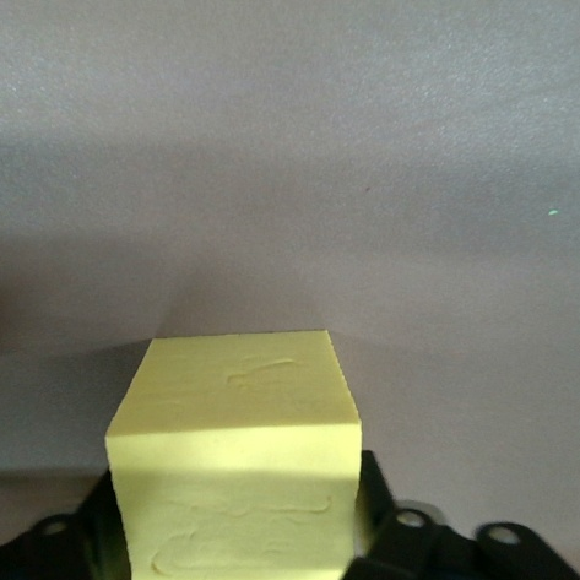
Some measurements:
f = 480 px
- How far would the fingers have to move in a straight line to touch the yellow block?
- 2.4 inches
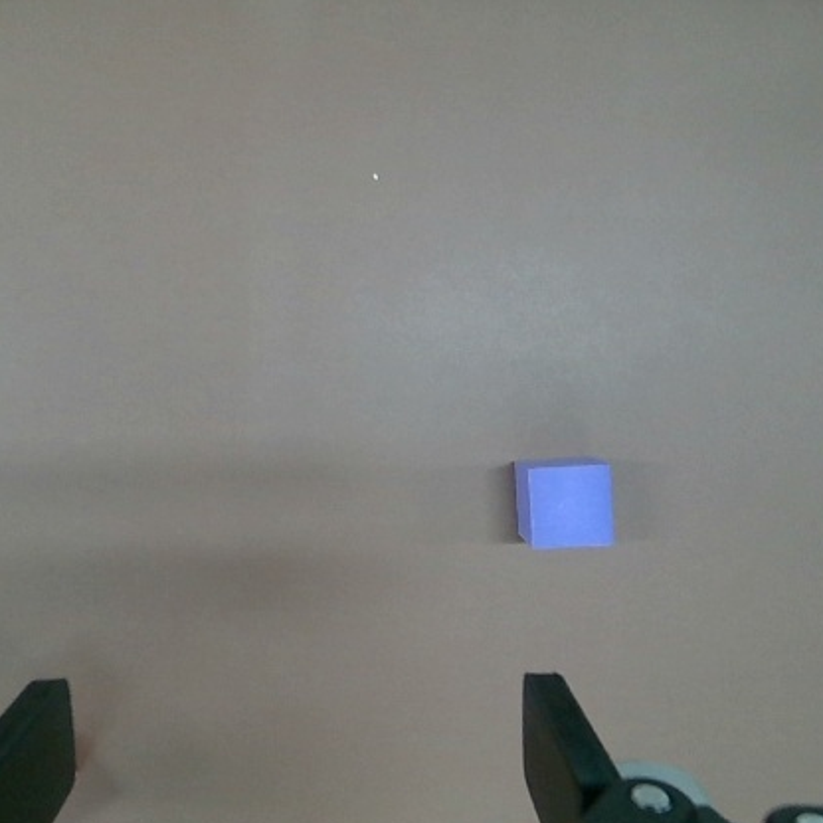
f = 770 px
- How far would the fingers have to move in a straight line to touch the purple cube @ (x=562, y=495)?
- 16.7 inches
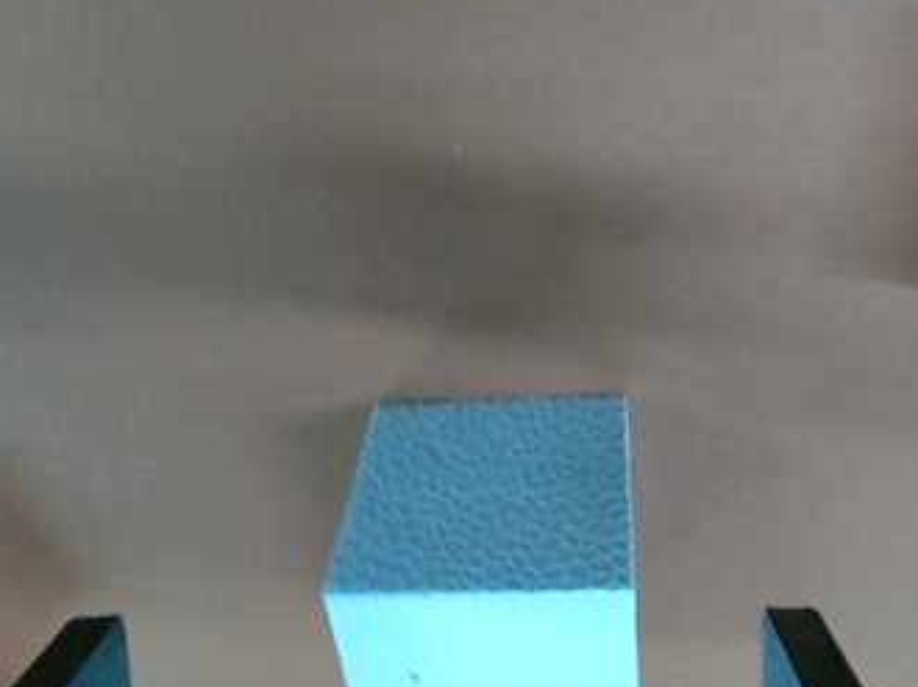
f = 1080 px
- How far would the fingers have to move in a straight line to touch the light blue block @ (x=485, y=560)?
- 2.0 inches
